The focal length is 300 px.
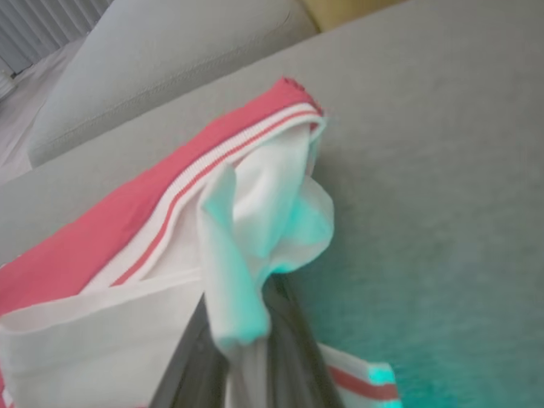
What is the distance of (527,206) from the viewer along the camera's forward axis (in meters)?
0.119

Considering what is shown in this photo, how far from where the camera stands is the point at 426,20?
23.7 cm

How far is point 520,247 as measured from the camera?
0.360 ft

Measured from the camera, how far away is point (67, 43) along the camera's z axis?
309.6 centimetres

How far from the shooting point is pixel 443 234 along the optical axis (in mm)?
120

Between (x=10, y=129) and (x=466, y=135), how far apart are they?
2.586 m

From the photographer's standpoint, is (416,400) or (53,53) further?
(53,53)

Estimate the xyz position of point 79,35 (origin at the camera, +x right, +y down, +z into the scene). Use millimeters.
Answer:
(-2018, -1776, 3081)

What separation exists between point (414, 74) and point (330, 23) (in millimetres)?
332

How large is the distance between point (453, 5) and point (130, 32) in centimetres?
57.3

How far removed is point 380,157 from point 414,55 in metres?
0.097

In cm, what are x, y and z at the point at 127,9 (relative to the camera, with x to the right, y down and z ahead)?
(-37.7, -50.8, 78.3)

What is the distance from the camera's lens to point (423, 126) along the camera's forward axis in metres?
0.160

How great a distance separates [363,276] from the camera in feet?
0.386

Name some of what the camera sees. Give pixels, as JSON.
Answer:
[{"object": "white fabric", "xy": [245, 233]}]

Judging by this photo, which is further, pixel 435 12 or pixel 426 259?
pixel 435 12

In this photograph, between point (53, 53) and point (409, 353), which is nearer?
point (409, 353)

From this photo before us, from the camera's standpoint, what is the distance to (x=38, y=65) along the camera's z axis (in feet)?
9.830
